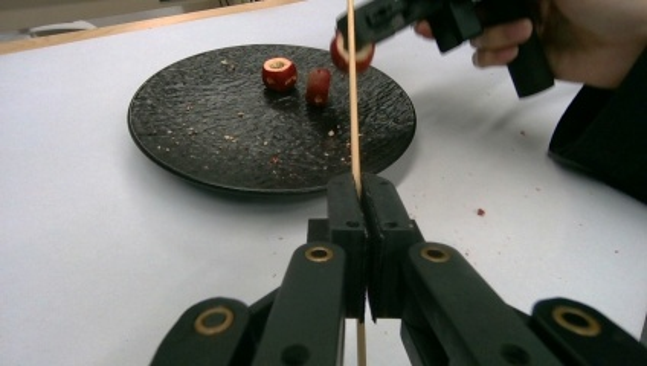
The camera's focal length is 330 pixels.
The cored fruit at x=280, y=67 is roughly 0.028 m across.
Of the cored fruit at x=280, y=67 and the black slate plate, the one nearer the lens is the black slate plate.
